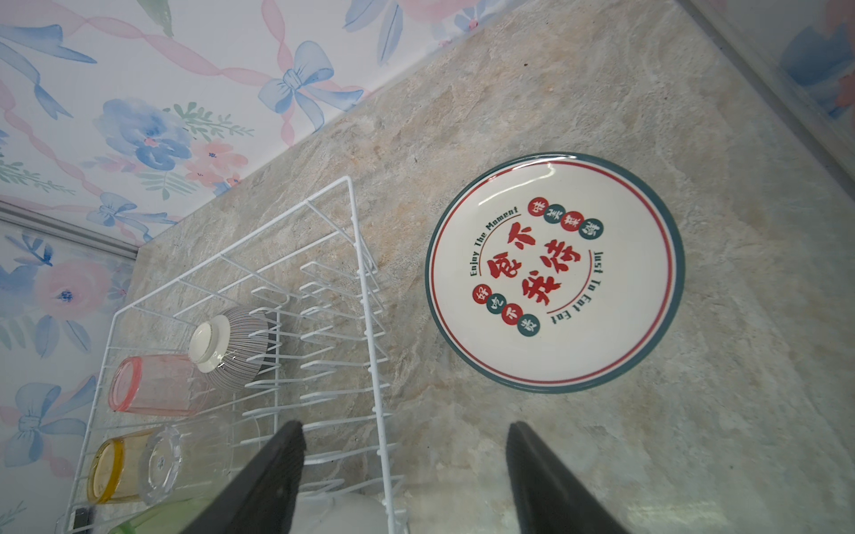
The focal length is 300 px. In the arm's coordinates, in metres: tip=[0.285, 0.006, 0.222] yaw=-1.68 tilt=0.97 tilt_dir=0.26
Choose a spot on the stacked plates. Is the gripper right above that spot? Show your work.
Stacked plates: at (555, 273)
Where the gripper would land: (512, 415)
Error right in the image: about 0.056 m
Error up in the image: about 0.110 m
Image right, in the arm's axes = (cos(yaw), sin(yaw)) = (cos(-1.68), sin(-1.68)) = (-0.109, -0.994)
Image up, in the arm's axes = (-sin(yaw), cos(yaw)) = (0.994, -0.109)
Move = error right * image right + error up * image up = 0.056 * (-0.109, -0.994) + 0.110 * (0.994, -0.109) = (0.103, -0.068) m
New position = tip + move = (0.285, 0.006) + (0.103, -0.068) = (0.388, -0.062) m
Distance to move = sqrt(0.103^2 + (-0.068)^2) = 0.123 m
Lined up (within 0.02 m)? 0.123 >= 0.02, so no
